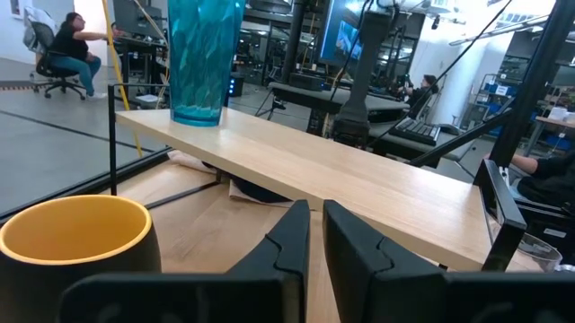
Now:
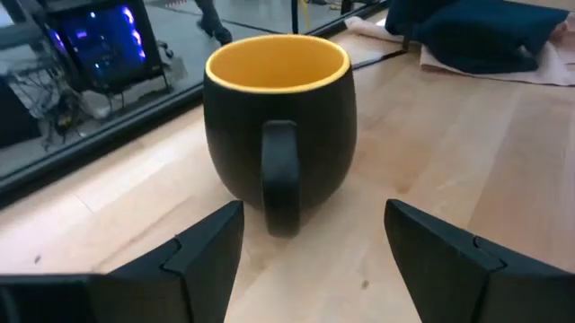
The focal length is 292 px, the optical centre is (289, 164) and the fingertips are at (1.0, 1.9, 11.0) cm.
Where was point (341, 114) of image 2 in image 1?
[145, 266]
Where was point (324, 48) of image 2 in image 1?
[128, 206]
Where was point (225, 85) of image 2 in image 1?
[21, 260]
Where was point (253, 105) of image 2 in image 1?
[52, 275]
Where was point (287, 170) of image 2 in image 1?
out of view
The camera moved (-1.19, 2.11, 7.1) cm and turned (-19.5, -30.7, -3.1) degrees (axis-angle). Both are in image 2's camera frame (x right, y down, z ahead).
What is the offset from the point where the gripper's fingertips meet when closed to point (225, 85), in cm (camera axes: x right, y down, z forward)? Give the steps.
Match in image 1: (21, 260)
Lens distortion: small
With the camera's turn undone = (21, 260) rotated by (19.5, 30.7, 3.1) degrees = (232, 138)
Parallax in y = 138 - 85 = 53 px
Pixels from centre = 138 - 164 = -26 px
Depth = (focal length * move down - pixels from centre * move ahead) / parallax = (292 * 2.11 - (-26) * 7.1) / 53 = (616.12 - (-184.6)) / 53 = 800.72 / 53 = 15.1 cm
Right of the camera = (x - centre x) * depth / focal length = (225 - 289) * 15.1 / 292 = -3.3 cm
Down from the camera = (y - centre y) * depth / focal length = (85 - 164) * 15.1 / 292 = -4.1 cm
Offset = (right, down, depth) - fingertips = (-3.3, -4.1, 15.1) - (1.0, 1.9, 11.0) = (-4.3, -6.0, 4.1) cm
Between the fingers? no
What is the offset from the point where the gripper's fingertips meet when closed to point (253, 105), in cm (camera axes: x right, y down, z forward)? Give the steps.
Match in image 1: (52, 275)
Lens distortion: small
With the camera's turn undone = (52, 275) rotated by (19.5, 30.7, 3.1) degrees = (251, 151)
Parallax in y = 151 - 105 = 46 px
Pixels from centre = 151 - 164 = -13 px
Depth = (focal length * move down - pixels from centre * move ahead) / parallax = (292 * 2.11 - (-13) * 7.1) / 46 = (616.12 - (-92.3)) / 46 = 708.42 / 46 = 15.4 cm
Right of the camera = (x - centre x) * depth / focal length = (253 - 289) * 15.4 / 292 = -1.9 cm
Down from the camera = (y - centre y) * depth / focal length = (105 - 164) * 15.4 / 292 = -3.1 cm
Offset = (right, down, depth) - fingertips = (-1.9, -3.1, 15.4) - (1.0, 1.9, 11.0) = (-2.9, -5.0, 4.4) cm
Between the fingers? no
